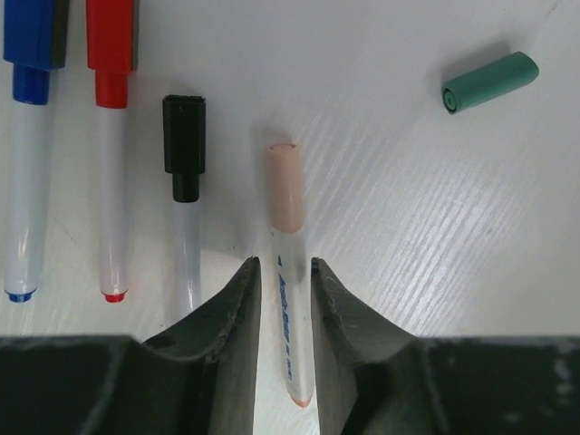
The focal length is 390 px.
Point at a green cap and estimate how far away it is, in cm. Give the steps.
Position in the image: (507, 72)
Edge pixels: (482, 66), (495, 97)
Apparent size = sqrt((495 - 482)**2 + (97 - 66)**2) = 34 px
Real size ~ 1.2 cm
Depth = focal length * real size / apparent size = 390 * 1.2 / 34 = 13.8 cm
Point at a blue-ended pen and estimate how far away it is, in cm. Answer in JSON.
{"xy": [35, 17], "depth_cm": 10.0}
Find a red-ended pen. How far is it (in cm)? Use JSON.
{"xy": [105, 38], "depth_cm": 10.4}
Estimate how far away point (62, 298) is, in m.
0.147
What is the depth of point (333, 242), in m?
0.159
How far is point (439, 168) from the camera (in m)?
0.154
